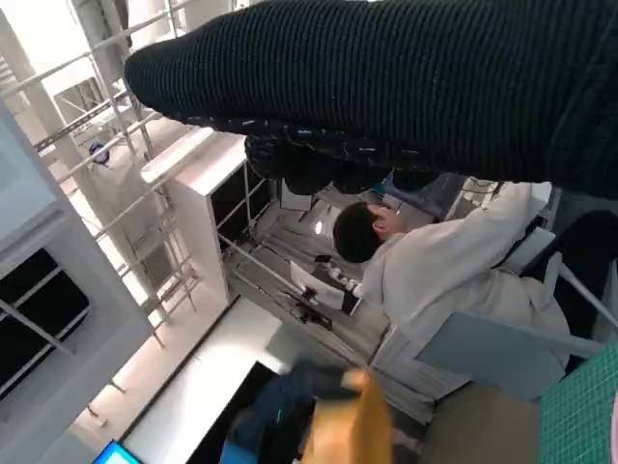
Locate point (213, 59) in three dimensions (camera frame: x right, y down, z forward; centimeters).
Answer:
(-1.8, -3.3, 7.5)

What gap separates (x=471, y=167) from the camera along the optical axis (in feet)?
0.219

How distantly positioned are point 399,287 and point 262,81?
1.033 meters

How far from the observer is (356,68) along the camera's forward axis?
0.214 ft

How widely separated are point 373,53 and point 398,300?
3.472 ft

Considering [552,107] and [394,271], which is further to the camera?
[394,271]

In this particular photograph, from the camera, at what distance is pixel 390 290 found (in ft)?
3.553

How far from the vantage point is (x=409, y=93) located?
0.209ft

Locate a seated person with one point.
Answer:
(435, 271)

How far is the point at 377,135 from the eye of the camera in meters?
0.070

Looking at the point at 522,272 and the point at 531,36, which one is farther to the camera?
the point at 522,272

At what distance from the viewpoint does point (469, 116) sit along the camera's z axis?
0.062 metres

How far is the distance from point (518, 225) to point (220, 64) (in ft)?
3.225

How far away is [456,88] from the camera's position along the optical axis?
61 millimetres

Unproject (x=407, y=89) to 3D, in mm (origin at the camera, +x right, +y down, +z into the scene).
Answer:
(16, -23, 64)

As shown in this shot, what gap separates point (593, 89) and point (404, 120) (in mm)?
26

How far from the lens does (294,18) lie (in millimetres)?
68
